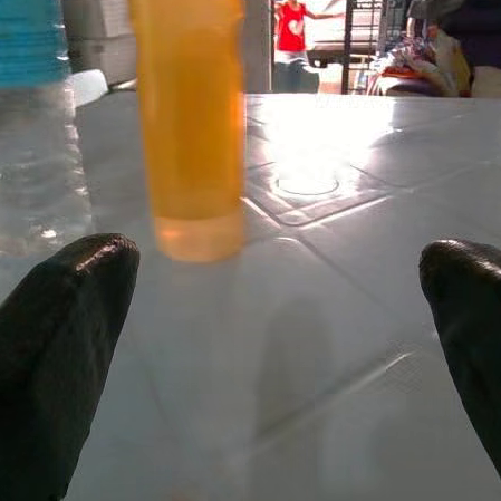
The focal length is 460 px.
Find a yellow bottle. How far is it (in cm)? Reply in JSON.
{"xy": [188, 10], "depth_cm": 20.3}
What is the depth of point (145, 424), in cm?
15.3
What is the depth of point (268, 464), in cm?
13.9
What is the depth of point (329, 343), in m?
0.189
